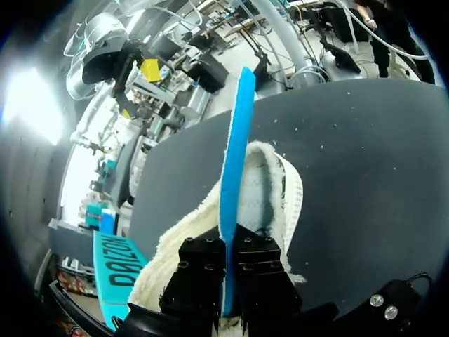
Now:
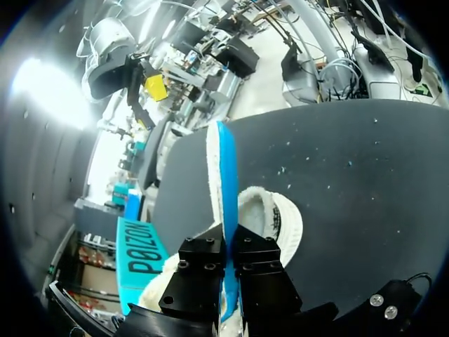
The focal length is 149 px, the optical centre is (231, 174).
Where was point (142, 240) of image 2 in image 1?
[121, 253]
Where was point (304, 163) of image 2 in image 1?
[294, 133]
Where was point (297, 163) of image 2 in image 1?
[287, 134]
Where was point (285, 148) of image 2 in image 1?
[274, 125]
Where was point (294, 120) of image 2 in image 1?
[277, 103]
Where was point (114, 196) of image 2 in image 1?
[87, 217]
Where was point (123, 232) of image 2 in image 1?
[100, 245]
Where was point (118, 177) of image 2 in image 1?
[90, 199]
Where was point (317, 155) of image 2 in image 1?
[304, 125]
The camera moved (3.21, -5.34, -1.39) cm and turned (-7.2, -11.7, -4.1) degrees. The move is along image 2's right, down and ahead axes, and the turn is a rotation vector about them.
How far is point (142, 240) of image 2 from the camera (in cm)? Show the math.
Match in image 1: (121, 253)
Lens distortion: too large to triangulate
Estimated depth ≈ 37.8 cm
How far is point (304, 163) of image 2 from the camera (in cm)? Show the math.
Match in image 1: (294, 133)
Lens distortion: too large to triangulate
Estimated depth ≈ 16.1 cm
